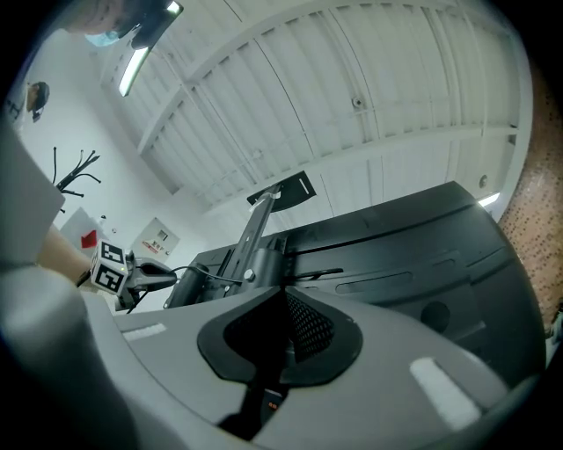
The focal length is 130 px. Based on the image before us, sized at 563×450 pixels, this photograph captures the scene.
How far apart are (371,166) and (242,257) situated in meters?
1.692

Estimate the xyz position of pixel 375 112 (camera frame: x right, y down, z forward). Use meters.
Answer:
(0.895, -1.076, 0.914)

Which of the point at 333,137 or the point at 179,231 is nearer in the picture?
the point at 333,137

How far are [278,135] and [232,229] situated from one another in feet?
6.276

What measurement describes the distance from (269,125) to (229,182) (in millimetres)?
960

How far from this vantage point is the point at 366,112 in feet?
3.103

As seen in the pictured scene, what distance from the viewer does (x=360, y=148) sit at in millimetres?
1147

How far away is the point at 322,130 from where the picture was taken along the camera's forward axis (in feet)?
3.829

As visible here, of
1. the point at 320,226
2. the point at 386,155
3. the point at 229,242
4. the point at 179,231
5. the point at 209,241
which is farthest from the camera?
the point at 229,242

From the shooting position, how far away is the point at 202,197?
2044mm

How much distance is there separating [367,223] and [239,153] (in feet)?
5.308

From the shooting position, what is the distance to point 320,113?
3.455 feet

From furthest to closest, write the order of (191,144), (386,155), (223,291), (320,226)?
(191,144) → (386,155) → (320,226) → (223,291)

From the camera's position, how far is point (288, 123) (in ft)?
3.833

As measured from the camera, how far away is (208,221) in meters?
2.178

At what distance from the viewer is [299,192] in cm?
47.1

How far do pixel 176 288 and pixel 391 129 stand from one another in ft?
6.251

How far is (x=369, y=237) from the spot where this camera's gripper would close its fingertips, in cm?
22.6

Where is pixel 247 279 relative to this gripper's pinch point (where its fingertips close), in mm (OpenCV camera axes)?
(-34, 12, 35)

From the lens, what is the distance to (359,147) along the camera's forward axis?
1168 mm

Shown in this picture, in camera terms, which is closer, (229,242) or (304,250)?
(304,250)

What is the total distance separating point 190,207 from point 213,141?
1.115m

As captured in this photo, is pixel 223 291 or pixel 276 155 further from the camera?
pixel 276 155

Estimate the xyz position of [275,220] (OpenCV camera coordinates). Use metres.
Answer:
(-0.124, -0.031, 2.154)

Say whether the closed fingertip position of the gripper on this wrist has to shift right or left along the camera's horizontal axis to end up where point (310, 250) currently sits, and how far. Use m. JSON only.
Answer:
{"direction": "right", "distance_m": 0.072}

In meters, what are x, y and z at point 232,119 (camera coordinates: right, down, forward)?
(-0.551, -1.120, 1.177)

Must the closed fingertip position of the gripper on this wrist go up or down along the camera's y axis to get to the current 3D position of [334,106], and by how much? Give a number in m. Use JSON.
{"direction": "up", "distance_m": 1.151}
